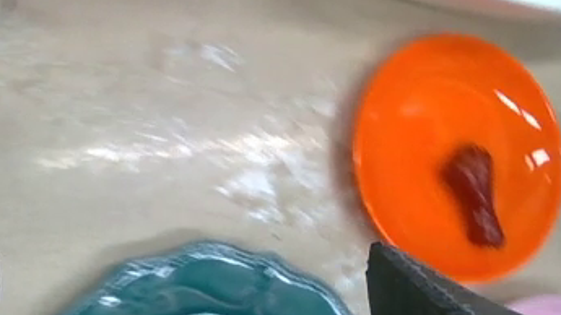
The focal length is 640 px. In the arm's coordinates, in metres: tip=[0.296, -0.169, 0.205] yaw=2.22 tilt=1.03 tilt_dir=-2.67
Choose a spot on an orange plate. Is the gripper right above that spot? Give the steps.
Orange plate: pixel (452, 90)
Spot straight below the gripper: (95, 256)
Gap right in the picture ≈ 0.217 m
Gap up in the picture ≈ 0.103 m
Picture right, in the arm's axes = (cos(yaw), sin(yaw)) = (cos(2.22), sin(2.22)) = (-0.605, 0.797)
Picture up, in the arm's axes = (-sin(yaw), cos(yaw)) = (-0.797, -0.605)
Move = gap right * picture right + gap up * picture up = 0.217 * (-0.605, 0.797) + 0.103 * (-0.797, -0.605) = (-0.213, 0.111) m
Target = tip + move = (0.296, -0.169) + (-0.213, 0.111) = (0.083, -0.058) m
Distance to move = sqrt((-0.213)^2 + 0.111^2) = 0.240 m
Lined up (within 0.02 m)? 0.240 >= 0.02, so no
